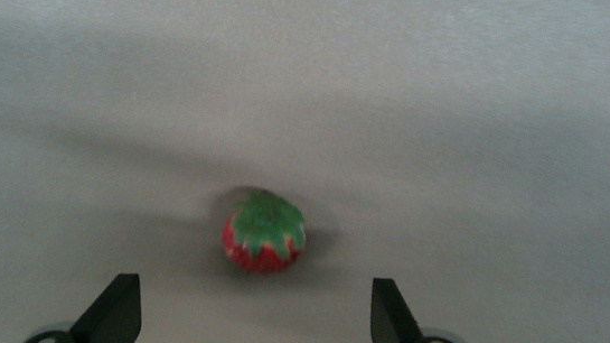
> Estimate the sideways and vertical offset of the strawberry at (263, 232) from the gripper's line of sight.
right: 0.00 metres and up: 0.03 metres
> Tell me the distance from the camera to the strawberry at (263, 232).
~0.17 metres
